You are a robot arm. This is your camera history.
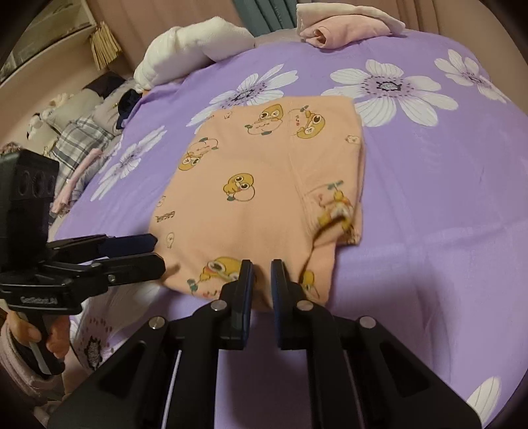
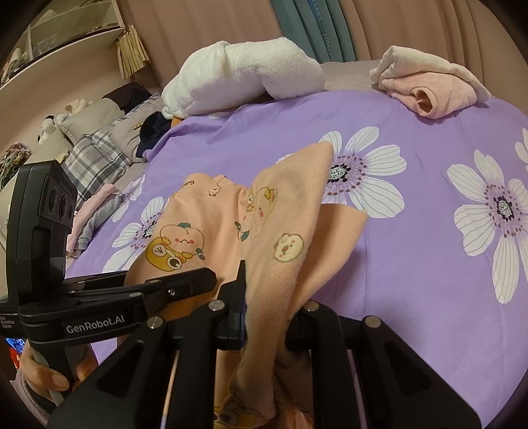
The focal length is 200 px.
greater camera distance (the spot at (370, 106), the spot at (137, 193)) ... the spot at (137, 193)
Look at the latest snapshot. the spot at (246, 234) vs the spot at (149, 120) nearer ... the spot at (246, 234)
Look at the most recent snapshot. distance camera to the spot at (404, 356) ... 1.7 inches
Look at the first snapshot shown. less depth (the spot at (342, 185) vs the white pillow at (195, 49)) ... the spot at (342, 185)
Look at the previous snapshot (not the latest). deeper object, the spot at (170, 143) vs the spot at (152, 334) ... the spot at (170, 143)
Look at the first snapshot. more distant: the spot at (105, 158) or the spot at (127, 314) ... the spot at (105, 158)
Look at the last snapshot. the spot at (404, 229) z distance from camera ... 7.3 inches
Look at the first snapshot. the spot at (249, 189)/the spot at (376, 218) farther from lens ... the spot at (249, 189)
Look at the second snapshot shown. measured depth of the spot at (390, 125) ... 11.7 inches
